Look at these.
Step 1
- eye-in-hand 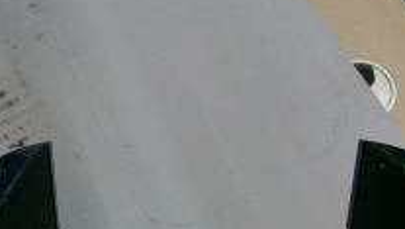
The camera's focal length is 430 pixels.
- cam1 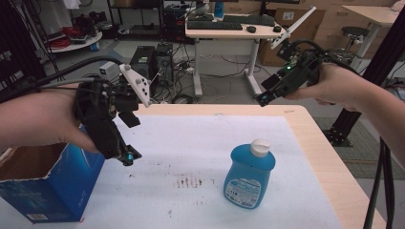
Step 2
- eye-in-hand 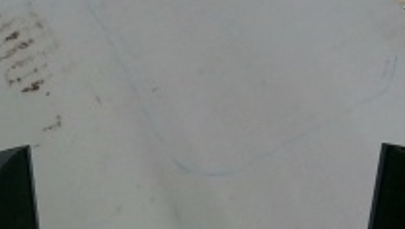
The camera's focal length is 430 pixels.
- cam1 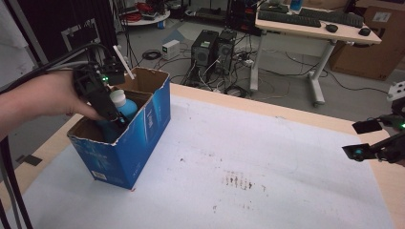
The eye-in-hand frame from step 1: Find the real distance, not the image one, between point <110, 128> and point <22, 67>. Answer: roughly 9.2 cm
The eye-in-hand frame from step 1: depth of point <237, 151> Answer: Around 32.4 cm.
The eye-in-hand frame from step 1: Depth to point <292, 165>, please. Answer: Approximately 32.3 cm.
